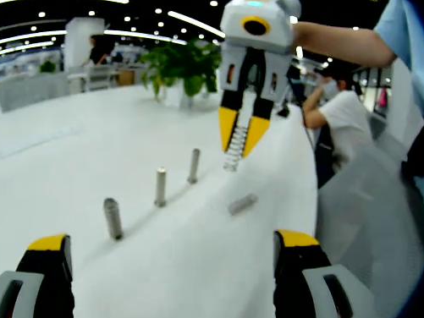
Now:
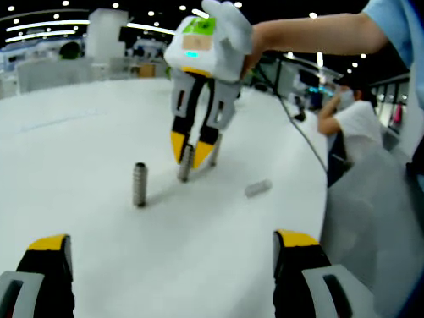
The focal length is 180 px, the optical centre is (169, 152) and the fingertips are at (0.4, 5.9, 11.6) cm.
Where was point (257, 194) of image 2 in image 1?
[242, 210]
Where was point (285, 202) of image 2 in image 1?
[273, 214]
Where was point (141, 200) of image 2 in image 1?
[117, 232]
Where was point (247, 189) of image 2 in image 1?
[231, 206]
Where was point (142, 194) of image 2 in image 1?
[117, 227]
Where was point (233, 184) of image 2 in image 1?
[216, 201]
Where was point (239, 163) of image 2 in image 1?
[221, 177]
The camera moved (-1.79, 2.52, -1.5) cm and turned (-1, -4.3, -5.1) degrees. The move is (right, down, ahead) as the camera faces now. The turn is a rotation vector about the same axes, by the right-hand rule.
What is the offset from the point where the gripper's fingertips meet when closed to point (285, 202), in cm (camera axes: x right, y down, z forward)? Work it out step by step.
Same point in image 1: (273, 214)
Lens distortion: too large to triangulate
Depth: about 23.3 cm
Right of the camera: about 18.1 cm
Down from the camera: about 7.9 cm
Offset = (right, down, depth) - fingertips = (18.1, 7.9, 23.3) - (0.4, 5.9, 11.6) = (17.7, 2.0, 11.7) cm
Would the fingertips close on that exact spot? no
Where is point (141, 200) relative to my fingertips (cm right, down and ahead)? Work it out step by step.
Same point in image 1: (117, 232)
Lens distortion: too large to triangulate
Depth: about 20.2 cm
Right of the camera: about -3.3 cm
Down from the camera: about 5.5 cm
Offset = (right, down, depth) - fingertips = (-3.3, 5.5, 20.2) - (0.4, 5.9, 11.6) = (-3.7, -0.4, 8.6) cm
Would the fingertips close on that exact spot? no
